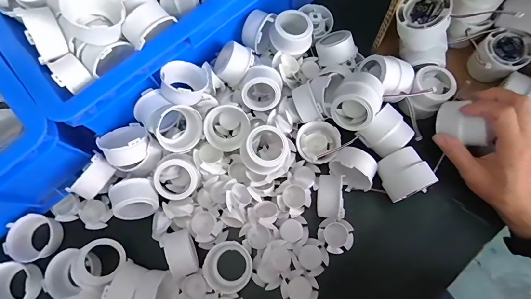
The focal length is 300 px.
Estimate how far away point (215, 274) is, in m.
0.334
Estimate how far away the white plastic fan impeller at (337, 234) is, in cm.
35.1
